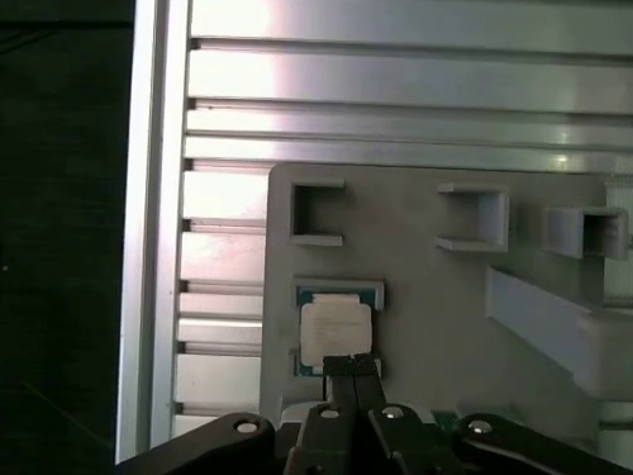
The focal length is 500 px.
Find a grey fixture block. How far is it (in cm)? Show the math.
Location: (577, 232)
Opposite edges: (543, 233), (627, 233)
Size in pixels = 627 - 543 = 84 px
Physical size ~ 4.8 cm
Depth = focal length * physical size / size in pixels = 500 * 4.8 / 84 = 28.6 cm
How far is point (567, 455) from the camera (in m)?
0.098
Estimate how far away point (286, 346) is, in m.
0.320
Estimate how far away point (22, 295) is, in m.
1.161
